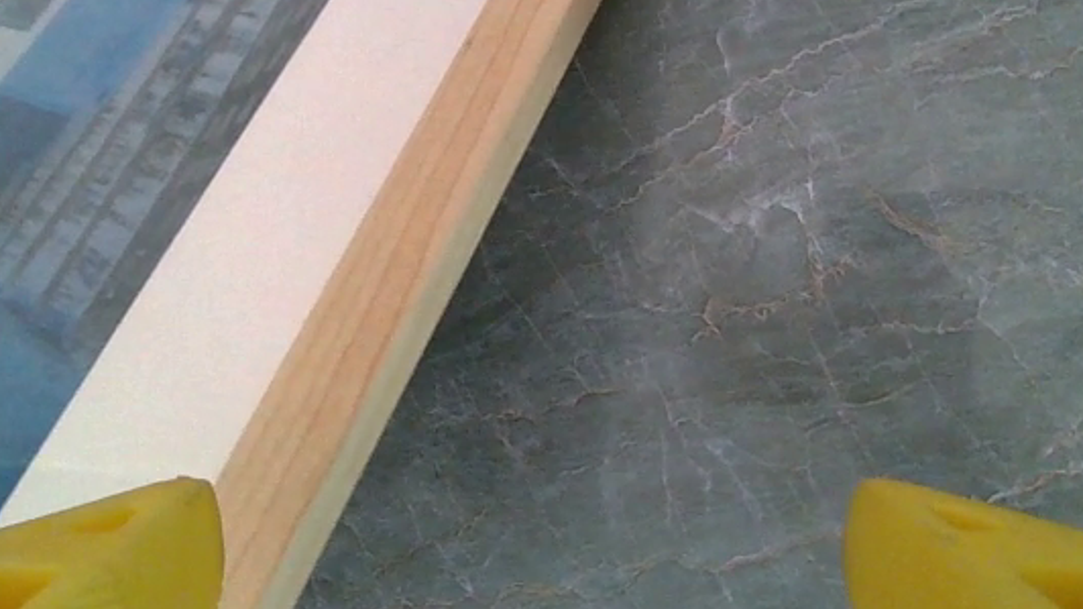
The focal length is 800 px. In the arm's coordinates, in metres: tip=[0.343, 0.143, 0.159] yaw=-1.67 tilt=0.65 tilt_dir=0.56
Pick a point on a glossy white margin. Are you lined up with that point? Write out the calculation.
Glossy white margin: at (167, 398)
Spot straight below the gripper: (747, 364)
Offset right in the image: about -0.107 m
Offset up in the image: about -0.001 m
Image right, in the arm's axes = (cos(yaw), sin(yaw)) = (cos(-1.67), sin(-1.67)) = (-0.099, -0.995)
Image up, in the arm's axes = (-sin(yaw), cos(yaw)) = (0.995, -0.099)
Move = offset right * image right + offset up * image up = -0.107 * (-0.099, -0.995) + (-0.001) * (0.995, -0.099) = (0.010, 0.107) m
Target = tip + move = (0.343, 0.143) + (0.010, 0.107) = (0.353, 0.250) m
Distance to move = sqrt(0.010^2 + 0.107^2) = 0.107 m
Lined up (within 0.02 m)? 0.107 >= 0.02, so no
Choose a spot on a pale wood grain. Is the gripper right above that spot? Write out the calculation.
Pale wood grain: at (300, 459)
Spot straight below the gripper: (747, 364)
Offset right in the image: about -0.072 m
Offset up in the image: about -0.010 m
Image right, in the arm's axes = (cos(yaw), sin(yaw)) = (cos(-1.67), sin(-1.67)) = (-0.099, -0.995)
Image up, in the arm's axes = (-sin(yaw), cos(yaw)) = (0.995, -0.099)
Move = offset right * image right + offset up * image up = -0.072 * (-0.099, -0.995) + (-0.010) * (0.995, -0.099) = (-0.003, 0.073) m
Target = tip + move = (0.343, 0.143) + (-0.003, 0.073) = (0.340, 0.216) m
Distance to move = sqrt((-0.003)^2 + 0.073^2) = 0.073 m
Lined up (within 0.02 m)? 0.073 >= 0.02, so no
